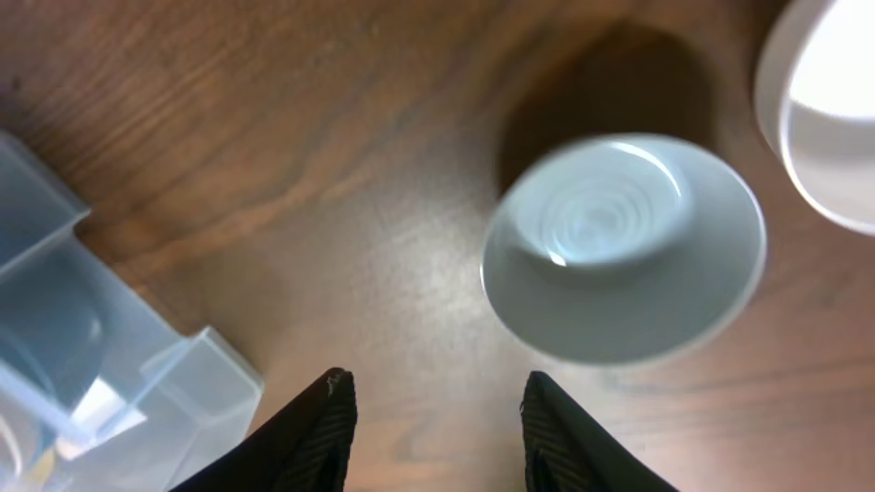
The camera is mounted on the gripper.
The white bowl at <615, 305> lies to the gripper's right.
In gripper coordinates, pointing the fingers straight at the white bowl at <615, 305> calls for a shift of 10 cm right and 6 cm down.
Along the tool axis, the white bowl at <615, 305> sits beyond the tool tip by 14 cm.
